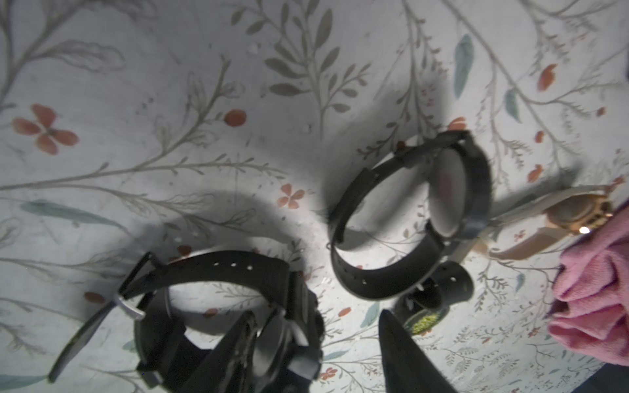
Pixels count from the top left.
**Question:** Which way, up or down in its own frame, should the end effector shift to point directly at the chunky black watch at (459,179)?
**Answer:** up

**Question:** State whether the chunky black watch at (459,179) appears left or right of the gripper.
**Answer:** right

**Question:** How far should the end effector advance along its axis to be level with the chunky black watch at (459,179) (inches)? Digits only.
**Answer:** 0.6

